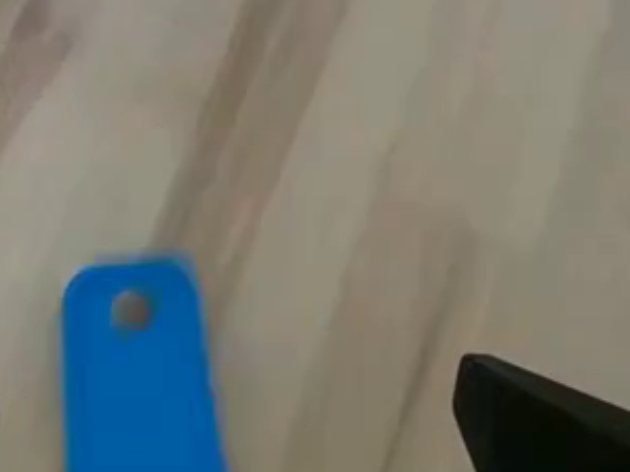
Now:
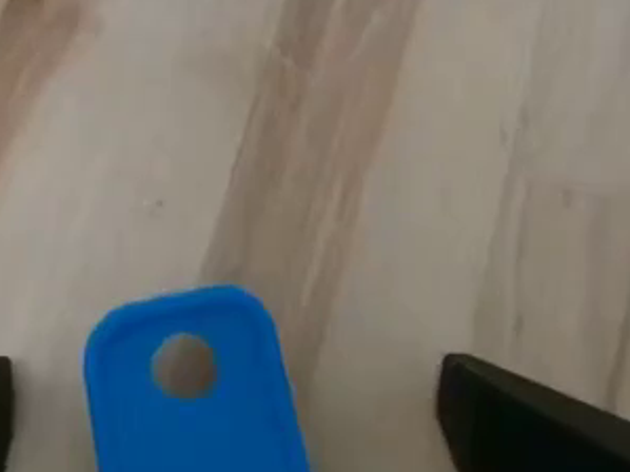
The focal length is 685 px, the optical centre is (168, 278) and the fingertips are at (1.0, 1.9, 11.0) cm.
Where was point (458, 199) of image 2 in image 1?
[335, 208]
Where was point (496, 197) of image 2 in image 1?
[362, 208]
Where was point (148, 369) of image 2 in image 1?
[108, 312]
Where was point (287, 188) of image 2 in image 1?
[215, 191]
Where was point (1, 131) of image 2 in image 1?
[1, 132]
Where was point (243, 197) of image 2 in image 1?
[182, 195]
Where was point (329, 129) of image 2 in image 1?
[249, 151]
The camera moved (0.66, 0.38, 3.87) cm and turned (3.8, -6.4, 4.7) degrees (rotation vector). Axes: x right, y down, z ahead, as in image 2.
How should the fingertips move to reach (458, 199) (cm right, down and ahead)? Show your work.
In image 1: (335, 208)
Lens distortion: small
Corrected for the turn = (335, 208) rotated by (-3.8, 6.4, -4.7) degrees = (413, 235)
Disparity in x = 413 - 458 = -45 px
Pixels from centre = 413 - 168 = 245 px
Depth = (focal length × move right - pixels from centre × move ahead) / disparity = (685 × 0.66 - 245 × 3.87) / (-45) = (452.1 - 948.15) / (-45) = -496.05 / (-45) = 11.0 cm
Right of the camera = (x - centre x) × depth / focal length = (458 - 168) × 11.0 / 685 = 4.7 cm
Down from the camera = (y - centre y) × depth / focal length = (199 - 278) × 11.0 / 685 = -1.3 cm
Offset = (right, down, depth) - fingertips = (4.7, -1.3, 11.0) - (1.0, 1.9, 11.0) = (3.7, -3.2, 0.0) cm
If I closed now, would that point be between the fingertips? no
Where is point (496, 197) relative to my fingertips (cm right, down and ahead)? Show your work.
In image 1: (362, 208)
Lens distortion: small
Corrected for the turn = (362, 208) rotated by (-3.8, 6.4, -4.7) degrees = (441, 232)
Disparity in x = 441 - 496 = -55 px
Pixels from centre = 441 - 168 = 273 px
Depth = (focal length × move right - pixels from centre × move ahead) / disparity = (685 × 0.66 - 273 × 3.87) / (-55) = (452.1 - 1056.51) / (-55) = -604.41 / (-55) = 11.0 cm
Right of the camera = (x - centre x) × depth / focal length = (496 - 168) × 11.0 / 685 = 5.3 cm
Down from the camera = (y - centre y) × depth / focal length = (197 - 278) × 11.0 / 685 = -1.3 cm
Offset = (right, down, depth) - fingertips = (5.3, -1.3, 11.0) - (1.0, 1.9, 11.0) = (4.3, -3.2, 0.0) cm
If I closed now, would that point be between the fingertips? no
